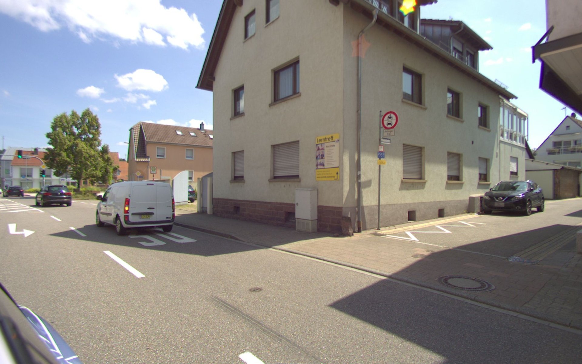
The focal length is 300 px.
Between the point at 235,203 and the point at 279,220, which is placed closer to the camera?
the point at 279,220

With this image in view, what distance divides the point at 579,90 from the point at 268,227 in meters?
9.13

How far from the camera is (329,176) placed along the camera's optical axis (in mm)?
9415

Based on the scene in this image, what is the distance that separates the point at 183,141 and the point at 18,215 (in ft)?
79.7

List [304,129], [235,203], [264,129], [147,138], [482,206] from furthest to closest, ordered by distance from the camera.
[147,138] > [482,206] > [235,203] > [264,129] > [304,129]

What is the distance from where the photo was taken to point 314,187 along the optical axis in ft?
32.7

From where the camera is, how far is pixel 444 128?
43.3 ft

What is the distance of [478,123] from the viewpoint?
15.7 metres

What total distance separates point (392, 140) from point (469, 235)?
3.53 m

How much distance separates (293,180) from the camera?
10740 mm

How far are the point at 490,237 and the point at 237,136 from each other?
1028cm

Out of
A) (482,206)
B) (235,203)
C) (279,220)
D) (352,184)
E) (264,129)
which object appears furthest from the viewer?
(482,206)

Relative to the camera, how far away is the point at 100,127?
39.9m

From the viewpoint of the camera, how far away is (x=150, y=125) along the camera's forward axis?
40199 millimetres

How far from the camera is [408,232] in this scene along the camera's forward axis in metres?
8.83

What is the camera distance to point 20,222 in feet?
43.9

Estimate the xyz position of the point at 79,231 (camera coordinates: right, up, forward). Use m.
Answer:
(-7.33, -1.74, 10.73)

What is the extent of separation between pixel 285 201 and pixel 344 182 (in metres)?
2.85

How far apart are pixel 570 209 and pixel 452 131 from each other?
27.6 ft

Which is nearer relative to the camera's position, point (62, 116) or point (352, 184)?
point (352, 184)

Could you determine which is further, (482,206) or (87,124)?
(87,124)

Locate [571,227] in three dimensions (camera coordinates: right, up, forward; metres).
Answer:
(9.25, -1.48, 9.80)

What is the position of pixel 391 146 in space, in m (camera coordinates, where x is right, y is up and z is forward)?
(3.50, 1.14, 10.08)
